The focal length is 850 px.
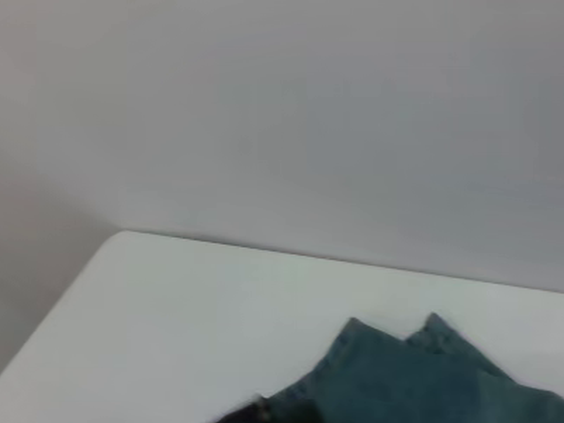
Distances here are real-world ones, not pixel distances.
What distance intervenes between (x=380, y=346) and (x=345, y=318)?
0.05m

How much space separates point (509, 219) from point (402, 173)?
0.07 metres

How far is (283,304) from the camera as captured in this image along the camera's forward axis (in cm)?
68.6

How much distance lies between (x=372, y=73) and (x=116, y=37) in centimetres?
18.8

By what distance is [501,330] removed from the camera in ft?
1.78

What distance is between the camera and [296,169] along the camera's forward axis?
574 mm

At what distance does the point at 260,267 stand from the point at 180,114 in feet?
0.63

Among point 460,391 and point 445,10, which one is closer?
point 445,10

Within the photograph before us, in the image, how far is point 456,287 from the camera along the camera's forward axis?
1.934 feet

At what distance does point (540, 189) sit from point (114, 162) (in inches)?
15.57

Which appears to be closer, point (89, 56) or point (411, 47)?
point (411, 47)

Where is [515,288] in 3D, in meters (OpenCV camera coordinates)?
(0.155, 0.051, 0.559)

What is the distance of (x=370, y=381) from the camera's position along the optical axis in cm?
57.5

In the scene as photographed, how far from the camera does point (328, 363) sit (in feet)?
2.00

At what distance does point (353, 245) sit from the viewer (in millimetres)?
632

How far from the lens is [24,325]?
157.3 centimetres

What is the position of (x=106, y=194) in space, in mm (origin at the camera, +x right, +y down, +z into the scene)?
(-165, -16, 811)

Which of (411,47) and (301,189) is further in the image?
(301,189)

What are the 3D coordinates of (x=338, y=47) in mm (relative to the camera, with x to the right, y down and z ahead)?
(29, -83, 434)

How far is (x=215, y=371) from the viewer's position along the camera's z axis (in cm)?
67.5

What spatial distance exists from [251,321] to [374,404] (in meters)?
0.16
